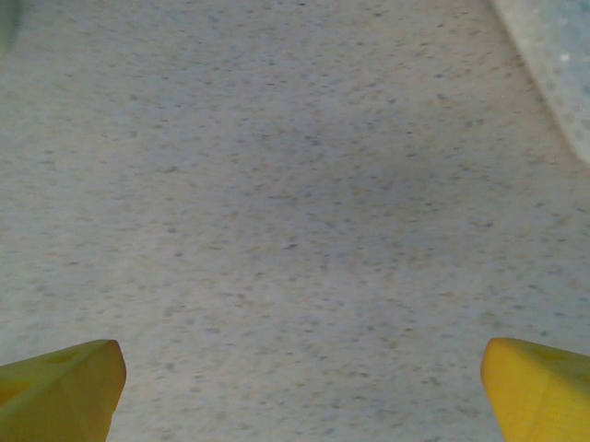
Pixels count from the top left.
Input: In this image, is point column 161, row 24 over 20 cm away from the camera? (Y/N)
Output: Y
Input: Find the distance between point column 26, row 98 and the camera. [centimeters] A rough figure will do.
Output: 30 cm
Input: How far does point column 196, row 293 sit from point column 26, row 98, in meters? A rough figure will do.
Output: 0.23 m
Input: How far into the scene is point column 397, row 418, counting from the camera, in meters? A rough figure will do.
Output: 0.18 m
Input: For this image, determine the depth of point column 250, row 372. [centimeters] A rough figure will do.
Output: 20 cm
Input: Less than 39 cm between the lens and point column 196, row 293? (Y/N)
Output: Y
